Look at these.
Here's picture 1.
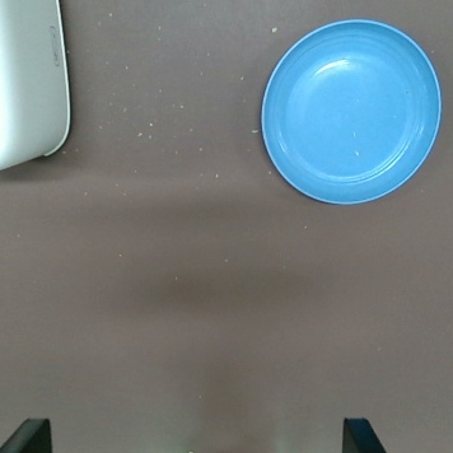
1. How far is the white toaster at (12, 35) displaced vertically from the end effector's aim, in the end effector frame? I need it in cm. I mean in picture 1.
Roughly 21.2 cm up.
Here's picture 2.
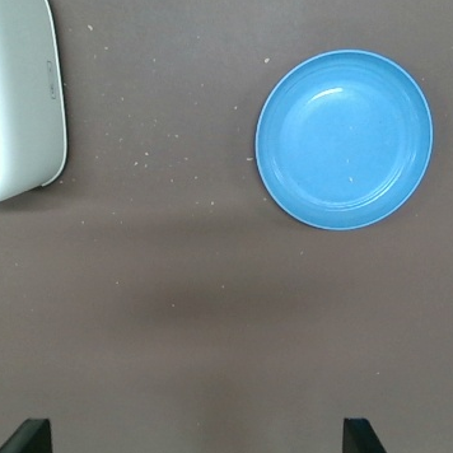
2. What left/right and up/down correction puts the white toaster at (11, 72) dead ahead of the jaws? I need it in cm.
Needs 17.9 cm to the left and 18.5 cm up to point at the white toaster at (11, 72).
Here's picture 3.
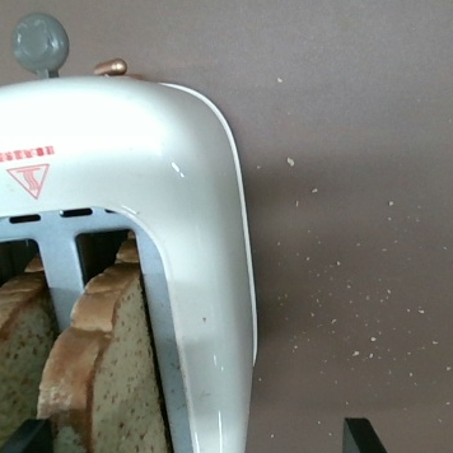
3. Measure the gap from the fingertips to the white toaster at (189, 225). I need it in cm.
The gap is 7.6 cm.
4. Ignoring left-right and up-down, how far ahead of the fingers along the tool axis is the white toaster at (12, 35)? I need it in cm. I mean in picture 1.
26.3 cm along the approach axis.
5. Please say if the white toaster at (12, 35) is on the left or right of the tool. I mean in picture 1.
Should be left.
